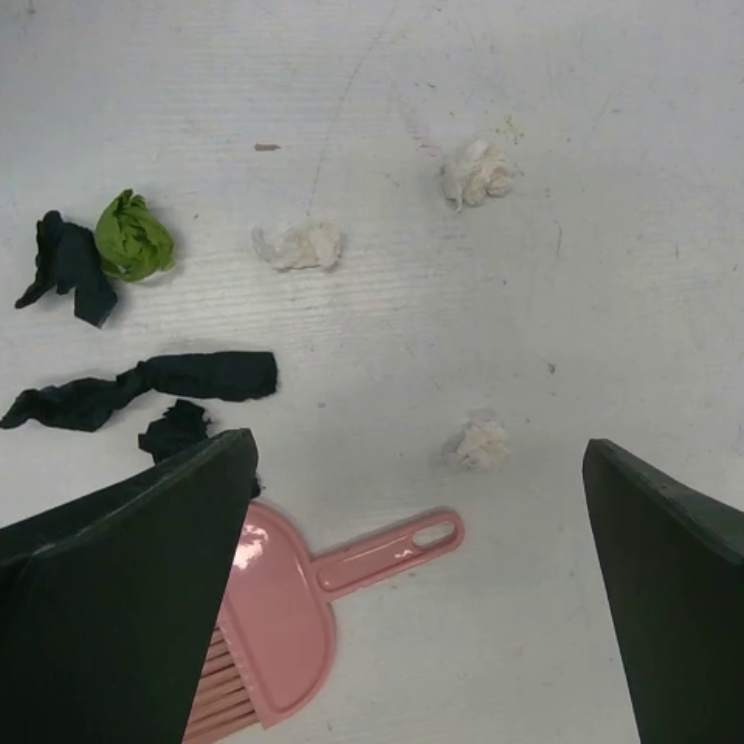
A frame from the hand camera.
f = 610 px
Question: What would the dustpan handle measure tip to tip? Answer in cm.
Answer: 8.0 centimeters.

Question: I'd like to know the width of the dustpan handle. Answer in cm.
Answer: 2.2 centimeters.

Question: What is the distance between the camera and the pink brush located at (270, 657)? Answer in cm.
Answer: 31.1 centimeters.

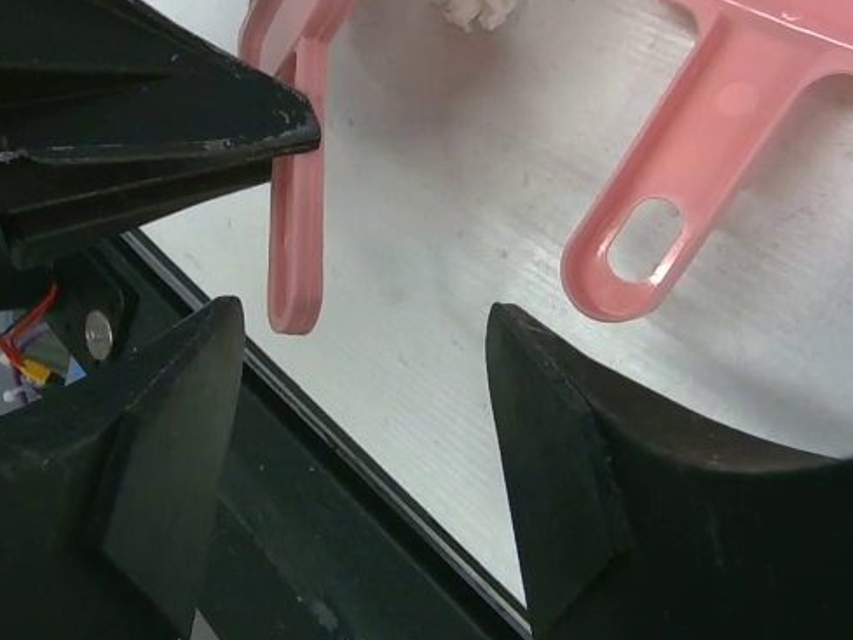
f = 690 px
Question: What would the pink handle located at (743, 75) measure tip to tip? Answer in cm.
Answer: 8.1 centimeters.

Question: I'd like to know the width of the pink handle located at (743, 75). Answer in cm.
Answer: 2.6 centimeters.

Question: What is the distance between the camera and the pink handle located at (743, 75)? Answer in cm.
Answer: 16.5 centimeters.

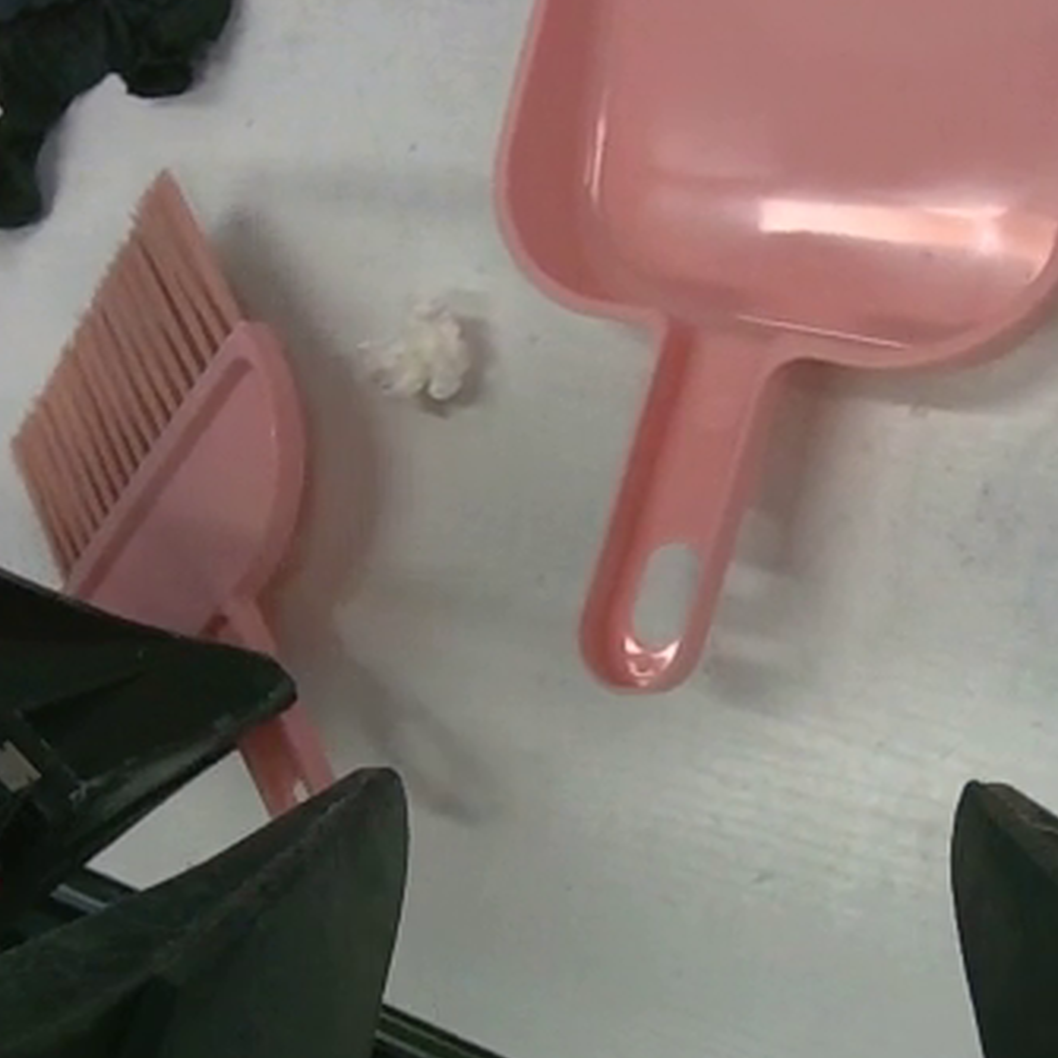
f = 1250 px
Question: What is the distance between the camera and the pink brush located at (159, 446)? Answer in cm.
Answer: 33.7 centimeters.

